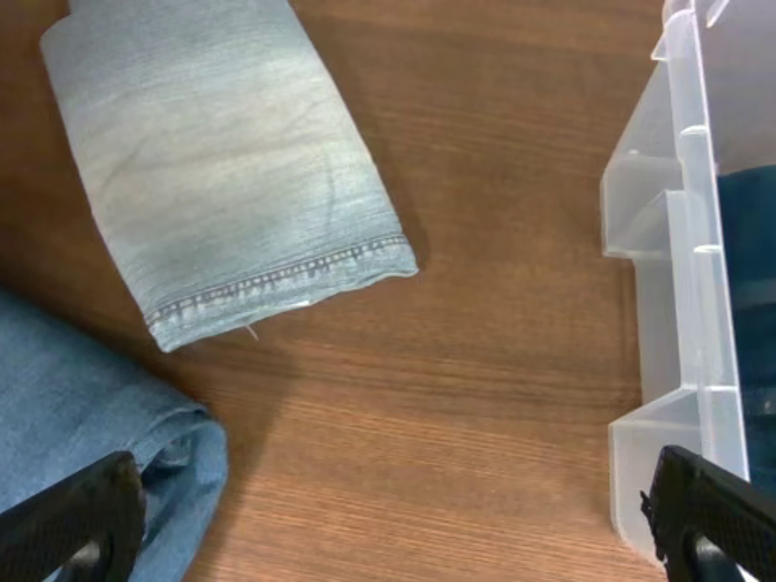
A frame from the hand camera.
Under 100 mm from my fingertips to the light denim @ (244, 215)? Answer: No.
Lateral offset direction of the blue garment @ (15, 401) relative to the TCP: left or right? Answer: I'd say left.
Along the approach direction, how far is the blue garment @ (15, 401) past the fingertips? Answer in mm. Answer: Still 128 mm.
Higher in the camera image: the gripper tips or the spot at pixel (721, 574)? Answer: The gripper tips are higher in the camera image.
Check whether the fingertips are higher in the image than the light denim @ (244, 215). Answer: No.
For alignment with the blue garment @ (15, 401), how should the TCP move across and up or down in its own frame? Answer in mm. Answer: The gripper should go 184 mm to the left and 83 mm down.
